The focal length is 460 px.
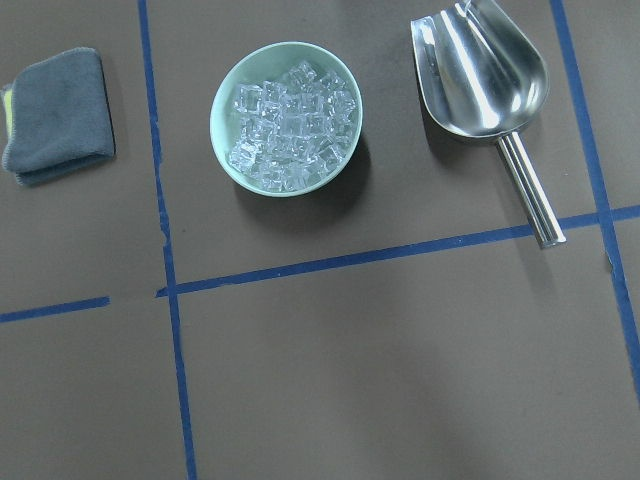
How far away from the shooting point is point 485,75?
39.2 centimetres

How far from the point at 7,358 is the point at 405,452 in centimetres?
42.9

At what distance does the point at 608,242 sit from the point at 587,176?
0.058 metres

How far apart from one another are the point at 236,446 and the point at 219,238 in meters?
0.199

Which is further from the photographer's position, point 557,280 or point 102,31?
point 102,31

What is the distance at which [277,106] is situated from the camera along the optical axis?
1.364 ft

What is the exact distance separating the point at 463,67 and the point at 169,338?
14.69 inches

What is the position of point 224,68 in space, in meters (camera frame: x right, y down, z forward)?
(-0.099, -0.174, 0.472)

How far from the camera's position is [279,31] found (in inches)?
18.23

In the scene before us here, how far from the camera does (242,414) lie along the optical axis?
438 millimetres

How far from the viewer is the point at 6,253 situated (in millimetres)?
510

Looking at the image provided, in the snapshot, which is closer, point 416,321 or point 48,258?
point 416,321

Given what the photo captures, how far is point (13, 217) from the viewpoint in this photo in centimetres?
51.2

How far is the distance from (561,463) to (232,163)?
0.373 meters

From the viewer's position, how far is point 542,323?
1.275 ft

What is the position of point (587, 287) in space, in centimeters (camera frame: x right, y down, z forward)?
(22.1, 4.1, 38.4)

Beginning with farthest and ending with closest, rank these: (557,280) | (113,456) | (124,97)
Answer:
(124,97), (113,456), (557,280)

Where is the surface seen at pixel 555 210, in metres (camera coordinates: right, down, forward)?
(0.200, -0.024, 0.394)

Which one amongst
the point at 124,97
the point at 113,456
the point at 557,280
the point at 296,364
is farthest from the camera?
the point at 124,97

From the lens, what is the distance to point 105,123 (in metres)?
0.484

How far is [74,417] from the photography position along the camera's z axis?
476 mm

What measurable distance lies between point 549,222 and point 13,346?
21.32 inches

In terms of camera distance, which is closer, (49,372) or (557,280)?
(557,280)
